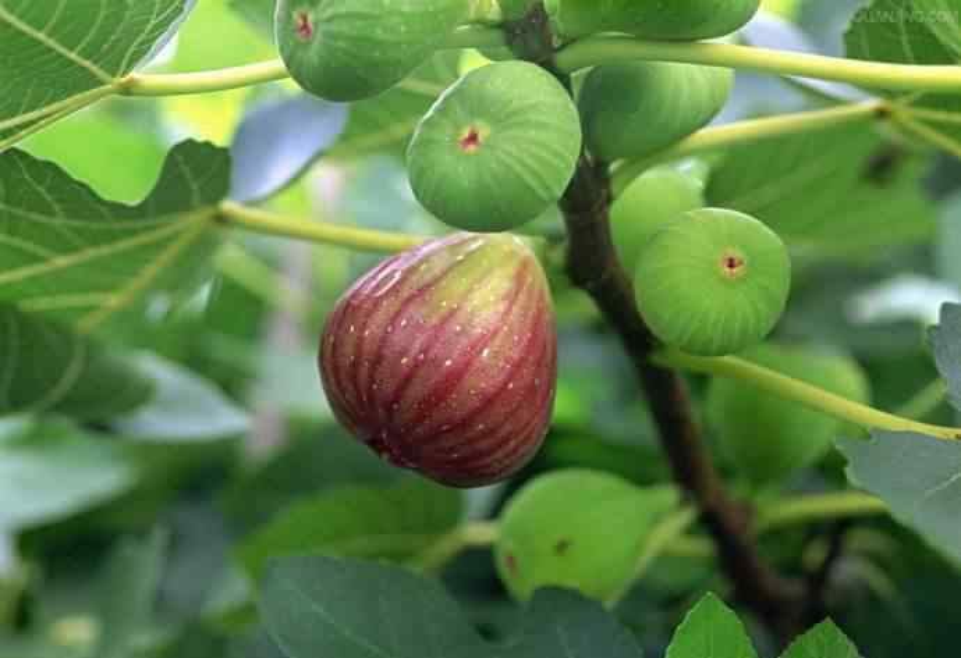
How wide is the fig stem seen at x=748, y=135, so I know how far to open the claw?
=> 0.4 cm
Depth-wise, which is further back, the large green leaf seen at x=827, y=191 or the fig stem seen at x=748, y=135?
A. the large green leaf B. the fig stem
=> A
